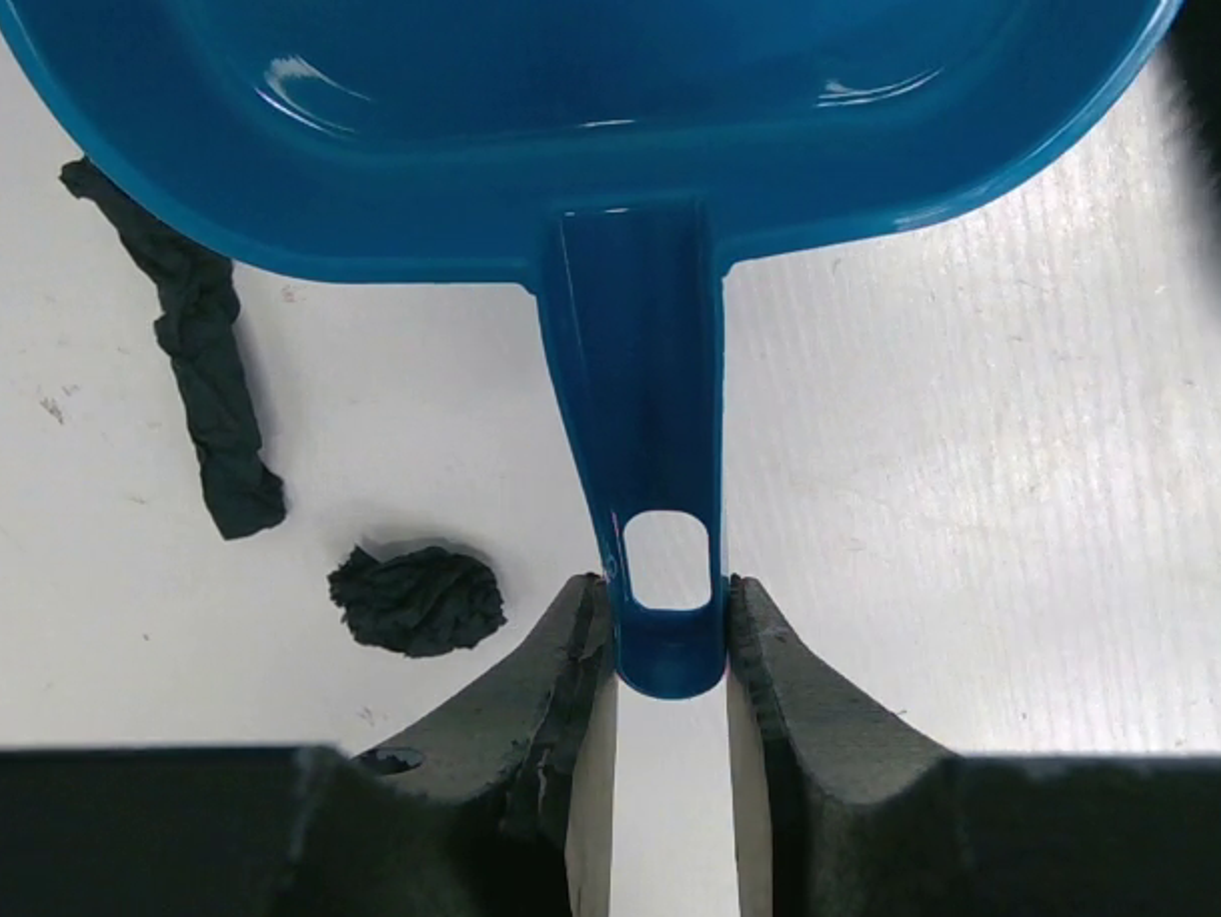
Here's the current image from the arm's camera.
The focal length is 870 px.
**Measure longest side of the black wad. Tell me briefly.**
Looks like 5.1 centimetres.

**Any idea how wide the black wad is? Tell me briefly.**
3.3 centimetres or so.

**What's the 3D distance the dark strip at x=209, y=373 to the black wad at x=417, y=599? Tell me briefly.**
approx 8.9 centimetres

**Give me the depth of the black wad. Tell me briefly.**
Close to 26.6 centimetres.

